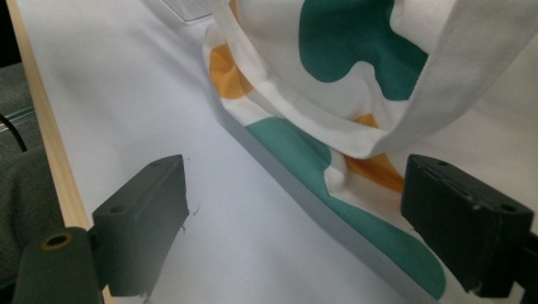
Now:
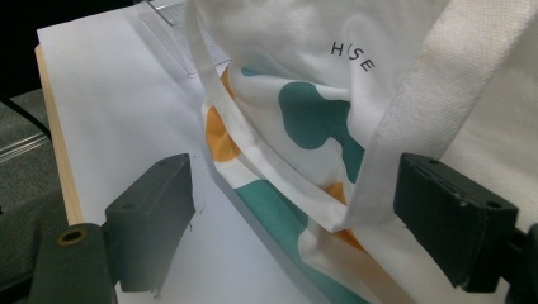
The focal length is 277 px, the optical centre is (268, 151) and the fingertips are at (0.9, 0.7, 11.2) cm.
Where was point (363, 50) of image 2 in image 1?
out of view
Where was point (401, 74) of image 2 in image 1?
out of view
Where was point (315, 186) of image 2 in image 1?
[340, 119]
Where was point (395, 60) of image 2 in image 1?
out of view
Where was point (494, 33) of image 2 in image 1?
out of view
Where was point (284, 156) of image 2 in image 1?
[301, 92]
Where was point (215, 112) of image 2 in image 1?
[219, 49]
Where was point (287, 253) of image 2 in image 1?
[310, 189]
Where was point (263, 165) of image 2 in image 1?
[277, 100]
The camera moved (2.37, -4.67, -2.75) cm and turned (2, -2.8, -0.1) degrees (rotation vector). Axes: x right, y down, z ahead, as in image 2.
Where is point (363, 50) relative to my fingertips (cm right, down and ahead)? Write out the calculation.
Same point in image 1: out of view, so can't triangulate
Depth by eye ≈ 16.3 cm
Right of the camera = (x − centre x) × depth / focal length = (363 − 268) × 16.3 / 277 = 5.6 cm
Down from the camera = (y − centre y) × depth / focal length = (50 − 151) × 16.3 / 277 = -5.9 cm
Offset = (right, down, depth) − fingertips = (5.6, -5.9, 16.3) − (0.9, 0.7, 11.2) = (4.7, -6.6, 5.1) cm
Between the fingers? no
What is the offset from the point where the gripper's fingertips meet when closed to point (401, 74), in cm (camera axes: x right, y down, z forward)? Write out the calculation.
Same point in image 1: out of view, so can't triangulate
Depth by eye ≈ 15.2 cm
Right of the camera = (x − centre x) × depth / focal length = (401 − 268) × 15.2 / 277 = 7.3 cm
Down from the camera = (y − centre y) × depth / focal length = (74 − 151) × 15.2 / 277 = -4.2 cm
Offset = (right, down, depth) − fingertips = (7.3, -4.2, 15.2) − (0.9, 0.7, 11.2) = (6.4, -4.9, 4.0) cm
Between the fingers? no
